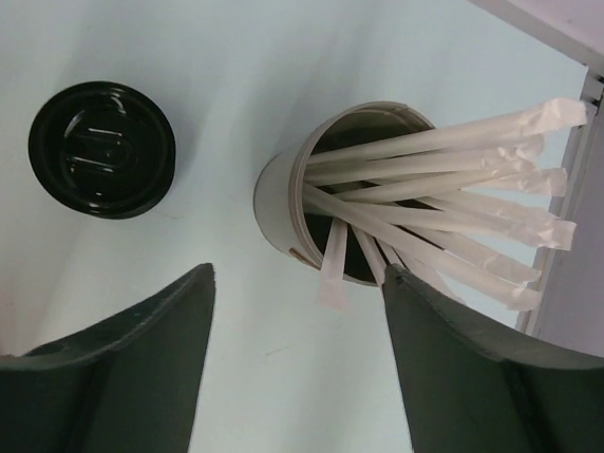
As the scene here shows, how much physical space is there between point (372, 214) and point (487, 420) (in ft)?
0.706

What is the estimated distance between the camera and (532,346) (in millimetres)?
76

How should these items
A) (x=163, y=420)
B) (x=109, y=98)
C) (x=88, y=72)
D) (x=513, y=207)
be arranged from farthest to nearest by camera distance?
(x=88, y=72) → (x=109, y=98) → (x=513, y=207) → (x=163, y=420)

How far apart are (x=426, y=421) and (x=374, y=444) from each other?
35.4 cm

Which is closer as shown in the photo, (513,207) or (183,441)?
(183,441)

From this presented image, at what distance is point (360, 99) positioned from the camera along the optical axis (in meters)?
0.398

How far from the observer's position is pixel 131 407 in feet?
0.256

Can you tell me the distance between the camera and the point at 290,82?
380 millimetres

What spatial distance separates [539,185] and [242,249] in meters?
0.241

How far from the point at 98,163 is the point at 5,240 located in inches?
4.50

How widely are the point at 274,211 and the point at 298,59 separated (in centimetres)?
16.7

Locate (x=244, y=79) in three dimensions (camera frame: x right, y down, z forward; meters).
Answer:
(-0.052, -0.131, 0.369)

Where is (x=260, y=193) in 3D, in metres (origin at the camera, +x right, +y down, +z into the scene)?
(-0.035, -0.028, 0.351)

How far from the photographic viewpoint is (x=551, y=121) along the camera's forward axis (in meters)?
0.195

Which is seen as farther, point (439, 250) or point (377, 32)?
point (377, 32)

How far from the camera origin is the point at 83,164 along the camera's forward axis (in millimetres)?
280

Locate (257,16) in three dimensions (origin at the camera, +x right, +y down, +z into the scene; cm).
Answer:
(-4.1, -19.0, 37.1)

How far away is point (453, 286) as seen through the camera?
43.0 centimetres

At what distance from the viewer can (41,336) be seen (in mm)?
329

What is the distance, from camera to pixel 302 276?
0.385 m

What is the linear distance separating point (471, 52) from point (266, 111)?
23.2 centimetres

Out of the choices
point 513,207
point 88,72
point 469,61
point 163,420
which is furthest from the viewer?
point 469,61

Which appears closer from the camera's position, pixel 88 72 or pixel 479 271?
pixel 479 271
